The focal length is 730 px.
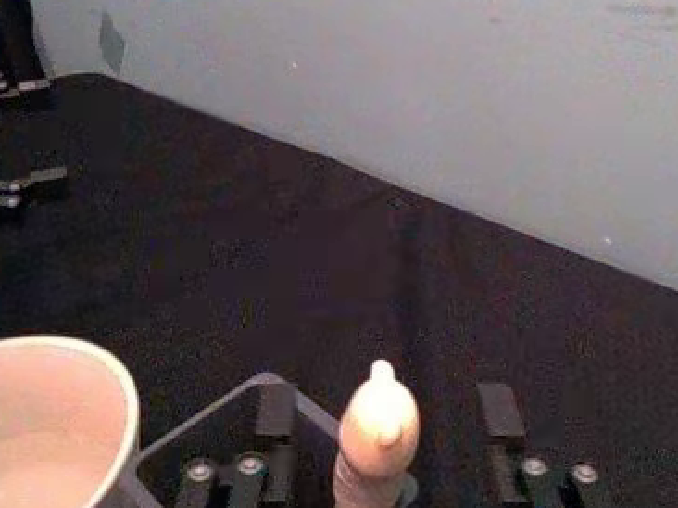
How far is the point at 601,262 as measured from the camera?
17.58 inches

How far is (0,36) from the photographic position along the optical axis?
0.940 m

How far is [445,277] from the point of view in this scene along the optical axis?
1.498 feet

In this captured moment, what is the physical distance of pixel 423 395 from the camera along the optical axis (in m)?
0.389

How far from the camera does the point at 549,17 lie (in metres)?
0.408

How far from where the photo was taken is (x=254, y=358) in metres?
0.426

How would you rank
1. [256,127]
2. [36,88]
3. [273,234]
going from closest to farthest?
[36,88], [273,234], [256,127]

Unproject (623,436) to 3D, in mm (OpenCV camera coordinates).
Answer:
(135, 86, 352)

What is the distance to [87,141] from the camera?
701 mm

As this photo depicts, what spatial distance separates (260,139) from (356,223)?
18.0 centimetres

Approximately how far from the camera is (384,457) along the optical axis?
0.145 meters

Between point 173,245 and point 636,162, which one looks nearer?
point 636,162

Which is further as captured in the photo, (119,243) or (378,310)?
(119,243)

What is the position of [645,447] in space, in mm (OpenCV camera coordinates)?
(142, 89, 345)

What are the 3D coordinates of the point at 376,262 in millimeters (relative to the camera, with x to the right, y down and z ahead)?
(25, 5, 479)

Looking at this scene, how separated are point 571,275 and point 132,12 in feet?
1.817

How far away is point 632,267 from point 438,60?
18.4 centimetres

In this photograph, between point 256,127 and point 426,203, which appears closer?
point 426,203

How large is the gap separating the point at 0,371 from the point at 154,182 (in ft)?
0.978

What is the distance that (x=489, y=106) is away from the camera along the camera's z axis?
0.471m

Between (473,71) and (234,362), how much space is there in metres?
0.237

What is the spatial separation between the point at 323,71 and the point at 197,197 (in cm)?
14.3

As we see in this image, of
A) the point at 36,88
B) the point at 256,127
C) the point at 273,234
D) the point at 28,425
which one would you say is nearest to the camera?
the point at 28,425
